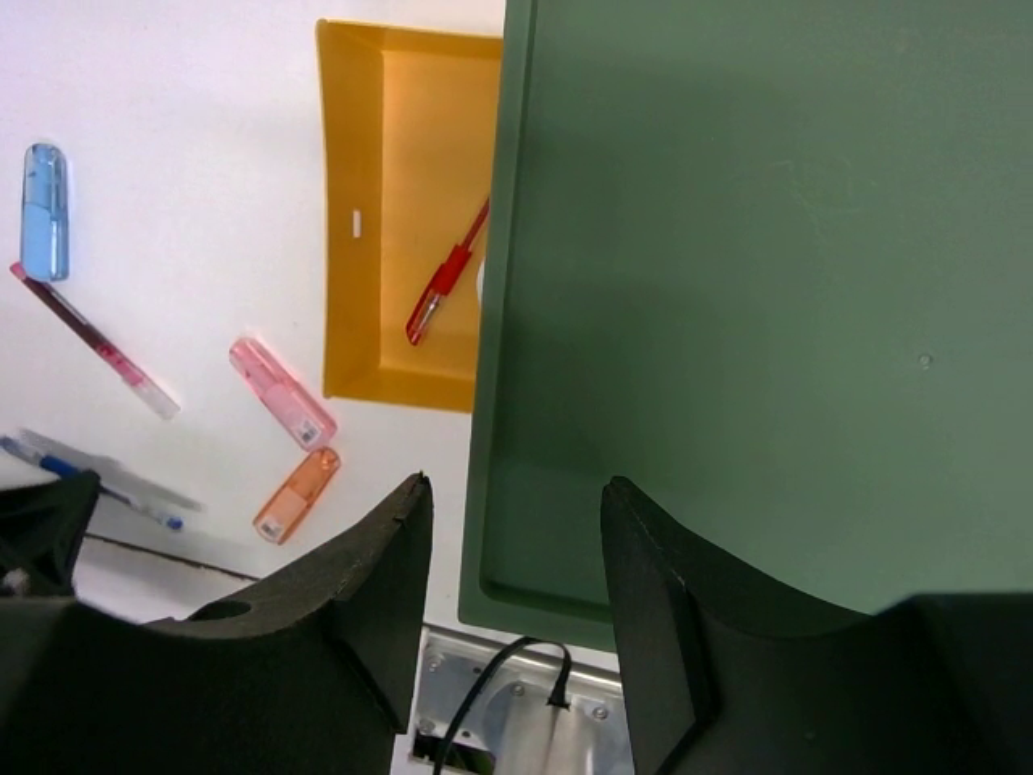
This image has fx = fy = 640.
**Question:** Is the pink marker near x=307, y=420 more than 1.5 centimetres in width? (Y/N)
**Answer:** Y

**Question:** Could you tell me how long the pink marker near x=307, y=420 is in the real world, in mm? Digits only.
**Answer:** 85

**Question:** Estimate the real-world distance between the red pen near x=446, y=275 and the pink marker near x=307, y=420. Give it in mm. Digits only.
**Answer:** 135

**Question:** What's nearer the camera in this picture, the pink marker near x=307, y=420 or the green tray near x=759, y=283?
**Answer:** green tray

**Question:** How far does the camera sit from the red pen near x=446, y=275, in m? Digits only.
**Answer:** 0.368

